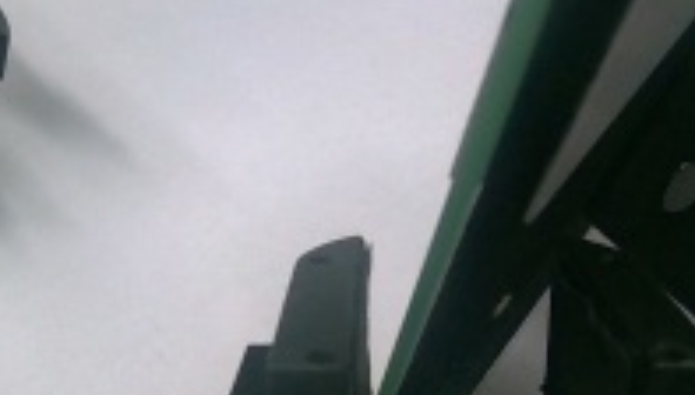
* **the point at [467, 163] depth value:** 6.2 centimeters
* **less depth (the point at [456, 8] vs the point at [245, 234]):** the point at [245, 234]
* **estimated depth of the point at [315, 276]:** 9.3 centimeters
* **camera depth of the point at [329, 142]:** 25.7 centimeters
* **the point at [329, 142] distance from the point at [245, 234]:** 4.7 centimeters
